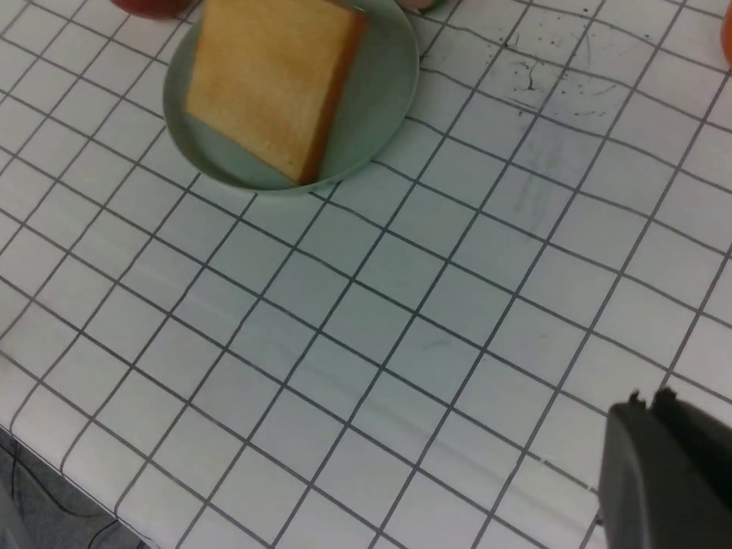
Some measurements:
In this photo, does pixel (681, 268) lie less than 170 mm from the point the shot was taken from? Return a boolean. false
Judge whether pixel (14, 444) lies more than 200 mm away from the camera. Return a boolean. true
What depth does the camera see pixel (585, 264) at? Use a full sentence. The scene depth at pixel (585, 264) is 420 mm.
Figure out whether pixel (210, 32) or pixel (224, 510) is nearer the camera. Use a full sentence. Between pixel (210, 32) and pixel (224, 510), the nearer to the camera turns out to be pixel (224, 510).
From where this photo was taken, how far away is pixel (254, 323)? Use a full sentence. The z-distance from the camera to pixel (254, 323) is 450 mm.
